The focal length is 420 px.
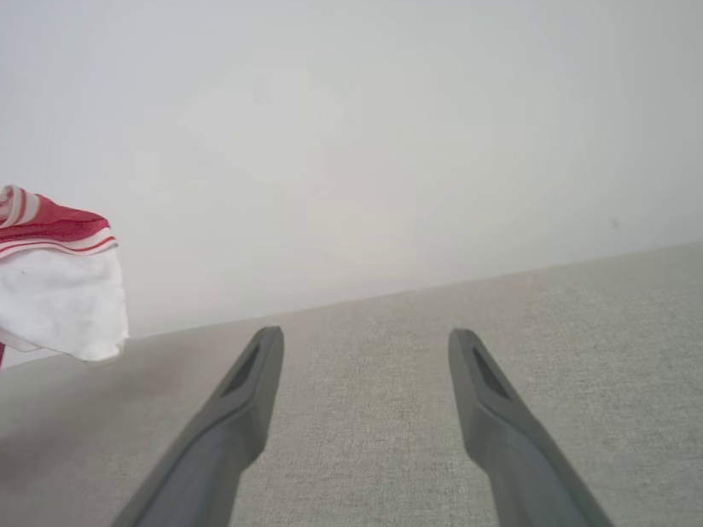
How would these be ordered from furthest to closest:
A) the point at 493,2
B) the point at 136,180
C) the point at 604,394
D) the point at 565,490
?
the point at 136,180
the point at 493,2
the point at 604,394
the point at 565,490

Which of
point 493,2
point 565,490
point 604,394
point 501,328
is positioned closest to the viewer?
point 565,490

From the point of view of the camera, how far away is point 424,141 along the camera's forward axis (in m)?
0.448

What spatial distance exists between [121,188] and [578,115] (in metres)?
0.528

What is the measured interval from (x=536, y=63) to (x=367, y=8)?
0.171 m

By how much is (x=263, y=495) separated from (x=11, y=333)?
0.168 meters

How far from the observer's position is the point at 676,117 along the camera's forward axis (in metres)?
0.400

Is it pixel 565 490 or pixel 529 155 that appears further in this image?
pixel 529 155

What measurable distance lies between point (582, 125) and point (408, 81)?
0.181m

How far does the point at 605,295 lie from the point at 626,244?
8.99 inches

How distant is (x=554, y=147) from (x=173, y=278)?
0.496m

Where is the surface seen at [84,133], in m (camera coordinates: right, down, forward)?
(-0.317, -0.155, 0.503)

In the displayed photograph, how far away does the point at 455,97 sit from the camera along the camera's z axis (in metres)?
0.425

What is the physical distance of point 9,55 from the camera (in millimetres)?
474

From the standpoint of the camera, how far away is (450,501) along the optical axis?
7.29 inches

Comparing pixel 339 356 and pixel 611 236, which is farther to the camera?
pixel 611 236

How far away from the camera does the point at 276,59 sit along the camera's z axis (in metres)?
0.435

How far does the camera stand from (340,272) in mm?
533

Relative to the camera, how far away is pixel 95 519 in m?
0.242

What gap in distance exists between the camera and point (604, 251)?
0.467 m

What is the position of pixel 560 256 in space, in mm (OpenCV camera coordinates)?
(241, -8, 478)

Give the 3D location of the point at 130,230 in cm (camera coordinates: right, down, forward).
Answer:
(-28.8, -4.3, 55.5)

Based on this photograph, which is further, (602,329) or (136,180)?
(136,180)
